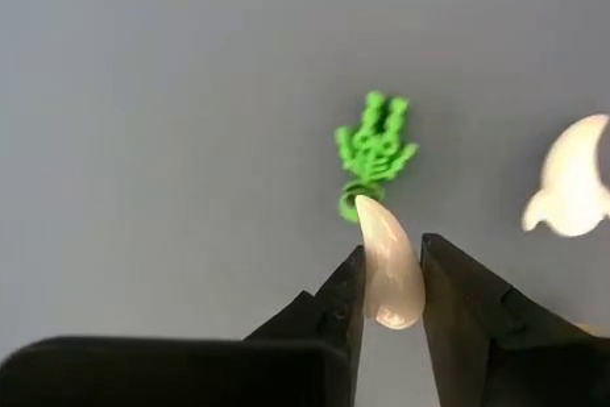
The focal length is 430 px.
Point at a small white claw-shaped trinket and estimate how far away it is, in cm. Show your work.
Position in the image: (385, 264)
Endpoints: (386, 209), (396, 330)
Apparent size = sqrt((396 - 386)^2 + (330 - 209)^2) = 121 px
Physical size: about 2.9 cm
Depth = focal length * physical size / apparent size = 430 * 2.9 / 121 = 10.3 cm
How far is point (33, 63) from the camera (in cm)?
13.1
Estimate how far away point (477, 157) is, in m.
0.12
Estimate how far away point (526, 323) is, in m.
0.06
